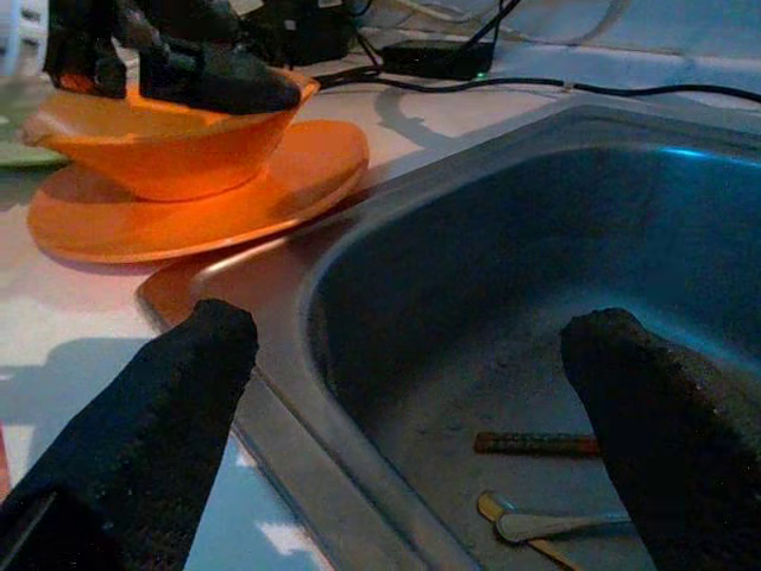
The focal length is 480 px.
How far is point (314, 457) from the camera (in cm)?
16.1
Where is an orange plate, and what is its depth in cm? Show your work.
Location: (86, 219)
Opposite edges: (30, 228), (367, 165)
Size in pixels = √((367 − 30)² + (228 − 165)²) = 343 px
Physical size ≈ 21.6 cm
Distance from the camera = focal length × physical size / size in pixels = 480 × 21.6 / 343 = 30.2 cm
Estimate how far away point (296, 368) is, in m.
0.200
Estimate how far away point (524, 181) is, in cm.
37.6
